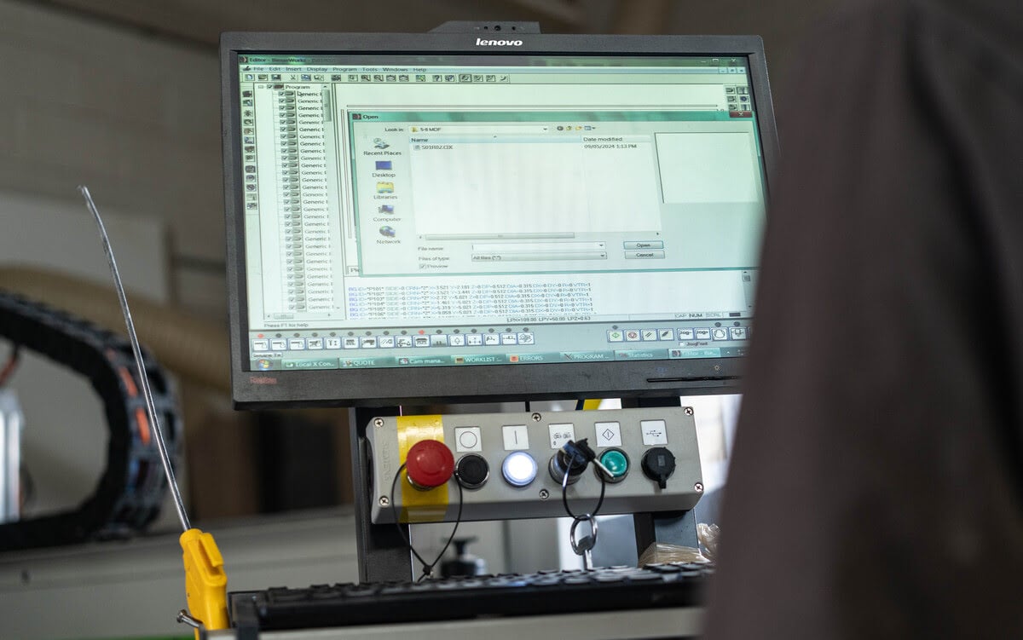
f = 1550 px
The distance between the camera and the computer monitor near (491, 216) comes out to 1.57 meters.
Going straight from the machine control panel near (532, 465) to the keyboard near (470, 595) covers 0.36 meters.
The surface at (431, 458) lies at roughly 1.46 meters from the camera.
